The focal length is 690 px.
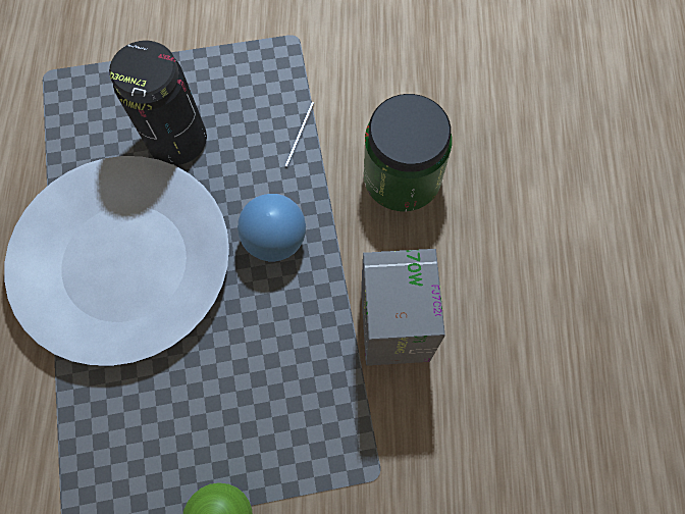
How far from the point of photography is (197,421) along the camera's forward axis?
25.69 inches

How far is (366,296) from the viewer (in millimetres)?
571

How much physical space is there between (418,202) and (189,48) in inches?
12.77

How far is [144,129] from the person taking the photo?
26.27 inches

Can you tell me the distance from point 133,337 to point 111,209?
141 mm

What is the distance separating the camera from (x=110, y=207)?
0.721 m

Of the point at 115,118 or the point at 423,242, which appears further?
the point at 115,118

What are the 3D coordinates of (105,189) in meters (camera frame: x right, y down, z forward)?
(-0.245, -0.070, 0.720)

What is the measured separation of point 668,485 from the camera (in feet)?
2.060

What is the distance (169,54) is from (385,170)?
0.222 m

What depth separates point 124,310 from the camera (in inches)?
26.96

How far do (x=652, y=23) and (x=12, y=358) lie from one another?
78.6cm

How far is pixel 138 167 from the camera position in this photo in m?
0.718

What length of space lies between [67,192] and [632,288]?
22.97 inches

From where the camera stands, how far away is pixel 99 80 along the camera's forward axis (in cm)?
77.7

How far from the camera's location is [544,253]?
0.704 meters

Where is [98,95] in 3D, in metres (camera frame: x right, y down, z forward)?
(-0.270, -0.179, 0.770)

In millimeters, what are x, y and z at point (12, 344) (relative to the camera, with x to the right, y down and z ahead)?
(-321, 85, 680)

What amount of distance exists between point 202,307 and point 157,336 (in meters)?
0.050
